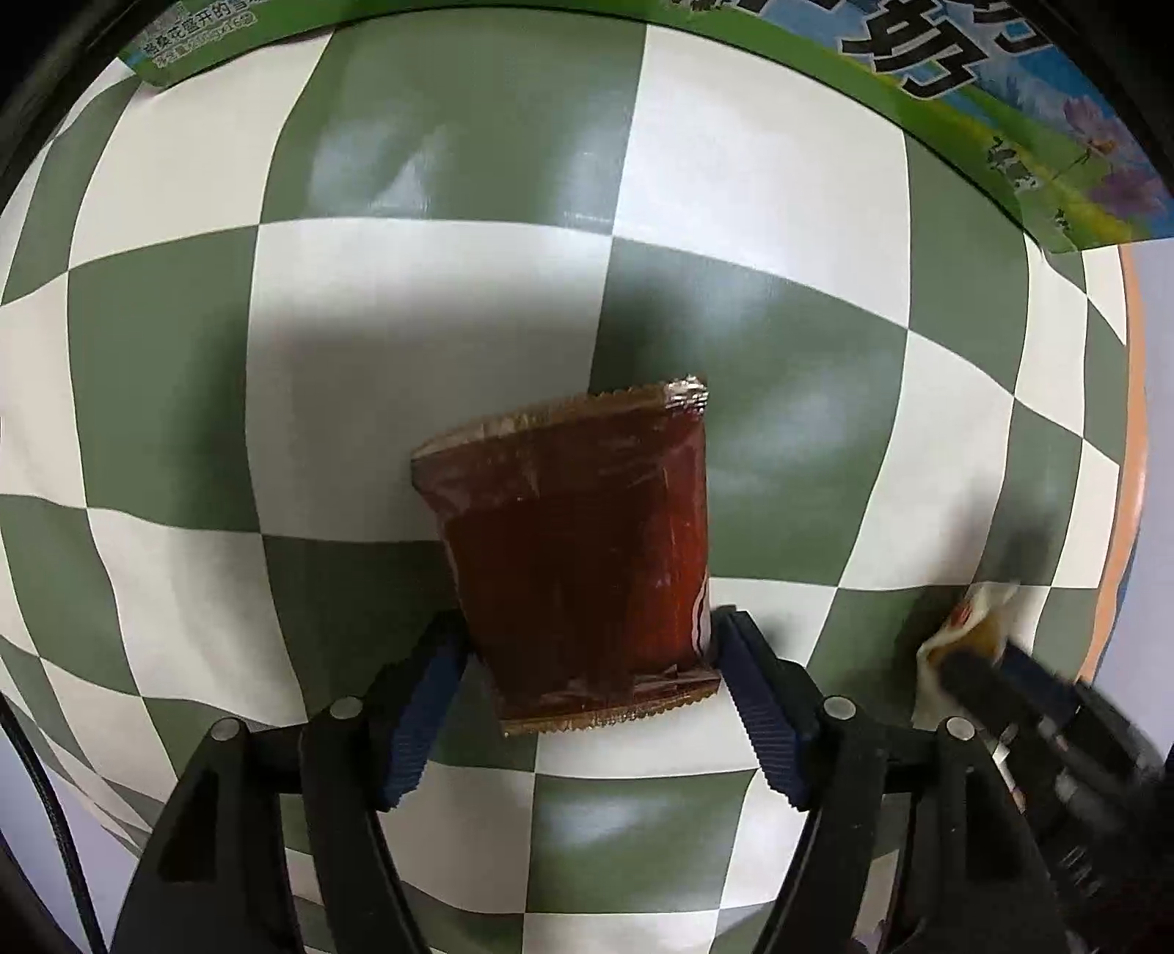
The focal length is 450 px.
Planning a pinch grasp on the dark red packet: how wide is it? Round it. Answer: 6 centimetres
